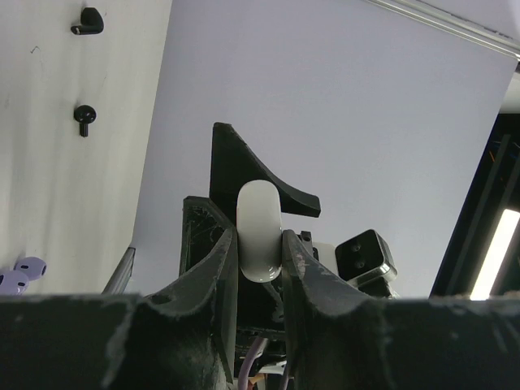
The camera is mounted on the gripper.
The true length of the earbud at (x=33, y=267), not its pixel size, is 0.017 m.
The earbud at (x=33, y=267) appears at a camera distance of 0.205 m.
